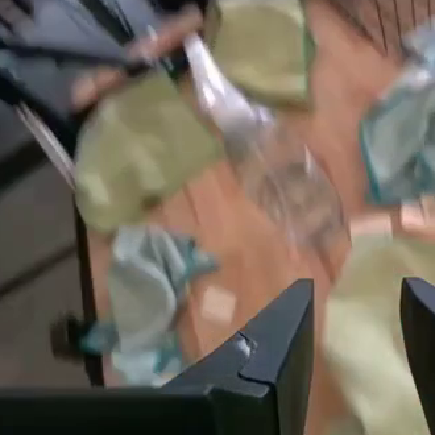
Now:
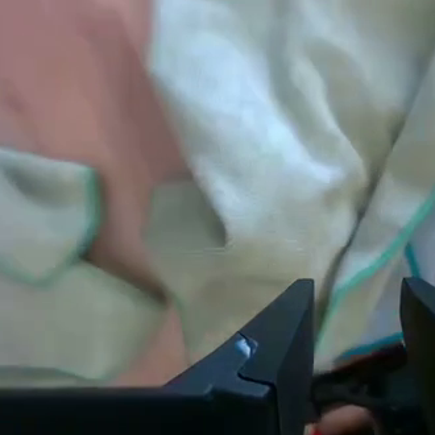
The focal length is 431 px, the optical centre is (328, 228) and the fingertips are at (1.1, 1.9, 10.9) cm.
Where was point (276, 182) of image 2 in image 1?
[398, 398]
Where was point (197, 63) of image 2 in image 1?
[348, 336]
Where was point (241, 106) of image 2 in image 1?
[373, 354]
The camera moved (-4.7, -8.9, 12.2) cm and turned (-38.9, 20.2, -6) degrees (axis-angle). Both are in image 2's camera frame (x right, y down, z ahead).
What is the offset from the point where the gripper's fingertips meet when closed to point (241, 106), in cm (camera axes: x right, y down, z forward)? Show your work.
Same point in image 1: (373, 354)
Lens distortion: small
Corrected for the turn = (373, 354) rotated by (38.9, -20.2, 6) degrees = (213, 40)
Disparity in y = 40 - 106 = -66 px
Pixels from centre = 40 - 228 = -188 px
Depth = (focal length * move down - pixels from centre * move ahead) / disparity = (431 * (-8.9) - (-188) * 12.2) / (-66) = (-3835.9 - (-2293.6)) / (-66) = -1542.3 / (-66) = 23.4 cm
Right of the camera = (x - centre x) * depth / focal length = (241 - 328) * 23.4 / 431 = -4.7 cm
Down from the camera = (y - centre y) * depth / focal length = (106 - 228) * 23.4 / 431 = -6.6 cm
Offset = (right, down, depth) - fingertips = (-4.7, -6.6, 23.4) - (1.1, 1.9, 10.9) = (-5.8, -8.5, 12.5) cm
Between the fingers? no
